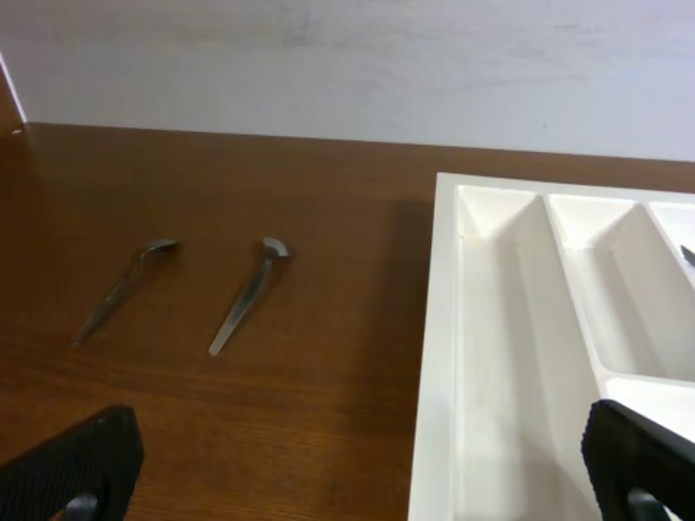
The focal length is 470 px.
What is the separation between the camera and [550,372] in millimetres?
293

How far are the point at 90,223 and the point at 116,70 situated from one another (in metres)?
0.262

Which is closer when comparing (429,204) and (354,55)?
(429,204)

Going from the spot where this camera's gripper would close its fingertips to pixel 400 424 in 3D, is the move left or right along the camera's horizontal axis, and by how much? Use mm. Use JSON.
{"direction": "right", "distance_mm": 28}

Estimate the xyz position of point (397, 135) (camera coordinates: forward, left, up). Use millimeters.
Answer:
(601, -65, 160)

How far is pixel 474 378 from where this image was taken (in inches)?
12.00

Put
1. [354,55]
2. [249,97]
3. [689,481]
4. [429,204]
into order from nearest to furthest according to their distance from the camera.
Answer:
[689,481], [429,204], [354,55], [249,97]

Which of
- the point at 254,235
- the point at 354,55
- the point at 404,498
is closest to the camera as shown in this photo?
the point at 404,498

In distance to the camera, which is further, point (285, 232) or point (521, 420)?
point (285, 232)

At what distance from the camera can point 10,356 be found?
1.060ft

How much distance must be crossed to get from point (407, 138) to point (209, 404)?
42.9 centimetres

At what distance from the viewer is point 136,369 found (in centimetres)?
31.2

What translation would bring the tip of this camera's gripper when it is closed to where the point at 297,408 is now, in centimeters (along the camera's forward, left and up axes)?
(19.1, 3.3, -5.6)

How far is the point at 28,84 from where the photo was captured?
64.4cm

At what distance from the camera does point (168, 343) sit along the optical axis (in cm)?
33.1

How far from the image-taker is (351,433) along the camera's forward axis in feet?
0.890

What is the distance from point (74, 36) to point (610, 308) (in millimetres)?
672

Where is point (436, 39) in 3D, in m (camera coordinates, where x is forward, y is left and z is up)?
(0.530, -0.102, 0.251)

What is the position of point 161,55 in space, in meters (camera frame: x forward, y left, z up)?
(0.589, 0.230, 0.254)

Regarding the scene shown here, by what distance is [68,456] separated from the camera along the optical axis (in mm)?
75

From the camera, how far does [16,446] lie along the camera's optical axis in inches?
10.58

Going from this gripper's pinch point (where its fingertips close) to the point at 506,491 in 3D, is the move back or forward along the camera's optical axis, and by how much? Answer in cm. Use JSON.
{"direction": "forward", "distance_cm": 14.9}

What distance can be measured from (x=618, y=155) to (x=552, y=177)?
12.2 cm

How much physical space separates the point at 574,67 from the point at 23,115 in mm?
724

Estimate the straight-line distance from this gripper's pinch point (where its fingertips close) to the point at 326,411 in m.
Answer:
0.197

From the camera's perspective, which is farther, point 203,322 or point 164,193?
point 164,193

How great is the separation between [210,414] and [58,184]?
1.245 ft
